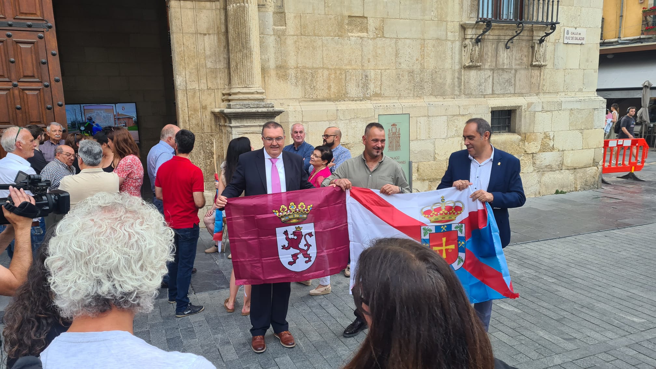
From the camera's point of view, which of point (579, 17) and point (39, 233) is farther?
point (579, 17)

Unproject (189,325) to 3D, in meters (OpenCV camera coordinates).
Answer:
(-1.40, 1.43, 4.56)

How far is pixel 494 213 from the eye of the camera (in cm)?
412

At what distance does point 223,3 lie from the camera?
7648 mm

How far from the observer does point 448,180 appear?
446 cm

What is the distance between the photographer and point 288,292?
4.24 metres

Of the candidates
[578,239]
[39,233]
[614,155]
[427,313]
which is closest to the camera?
[427,313]

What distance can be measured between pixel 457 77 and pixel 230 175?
635 cm

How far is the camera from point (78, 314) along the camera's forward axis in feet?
4.83

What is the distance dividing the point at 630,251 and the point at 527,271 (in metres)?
2.03

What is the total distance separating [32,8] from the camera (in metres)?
6.53

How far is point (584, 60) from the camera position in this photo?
11.0 meters

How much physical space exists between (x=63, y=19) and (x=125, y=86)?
83.9 inches

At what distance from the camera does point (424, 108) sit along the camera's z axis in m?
9.38

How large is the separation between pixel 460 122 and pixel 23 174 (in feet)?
28.3

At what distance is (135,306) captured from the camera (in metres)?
1.52

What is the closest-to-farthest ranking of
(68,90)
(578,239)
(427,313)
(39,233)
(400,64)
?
(427,313), (39,233), (578,239), (400,64), (68,90)

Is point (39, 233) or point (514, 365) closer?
point (514, 365)

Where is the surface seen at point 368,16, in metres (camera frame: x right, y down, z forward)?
(0.78, -3.25, 8.76)

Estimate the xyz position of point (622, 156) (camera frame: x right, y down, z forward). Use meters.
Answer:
(9.92, -0.96, 15.22)

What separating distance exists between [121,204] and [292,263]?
2.68 metres

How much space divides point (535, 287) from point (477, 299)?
1.91m

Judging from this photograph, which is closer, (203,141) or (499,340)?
(499,340)
